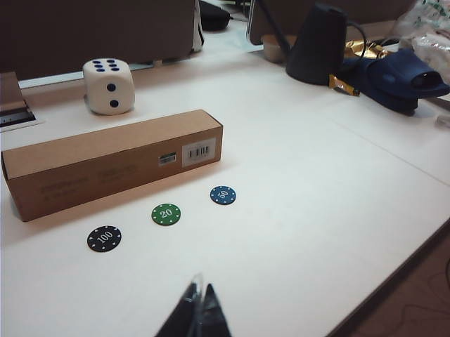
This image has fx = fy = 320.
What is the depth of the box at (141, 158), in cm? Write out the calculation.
True size ≈ 28.9 cm
Endpoints: (8, 187), (221, 141)
Apparent size = sqrt((221 - 8)^2 + (187 - 141)^2) = 218 px
Depth = focal length * true size / apparent size = 320 * 28.9 / 218 = 42.4 cm
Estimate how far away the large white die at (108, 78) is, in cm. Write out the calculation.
True size ≈ 10.7 cm
Endpoints: (105, 58), (113, 113)
Apparent size = sqrt((113 - 105)^2 + (113 - 58)^2) = 56 px
Depth = focal length * true size / apparent size = 320 * 10.7 / 56 = 61.1 cm
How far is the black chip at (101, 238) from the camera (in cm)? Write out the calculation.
True size ≈ 3.8 cm
Endpoints: (87, 238), (120, 238)
Apparent size = 120 - 87 = 33 px
Depth = focal length * true size / apparent size = 320 * 3.8 / 33 = 36.8 cm
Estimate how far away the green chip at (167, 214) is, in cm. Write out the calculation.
True size ≈ 3.7 cm
Endpoints: (152, 214), (180, 214)
Apparent size = 180 - 152 = 28 px
Depth = focal length * true size / apparent size = 320 * 3.7 / 28 = 42.3 cm
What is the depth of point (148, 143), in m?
0.441
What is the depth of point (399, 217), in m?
0.474
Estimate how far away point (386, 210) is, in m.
0.484
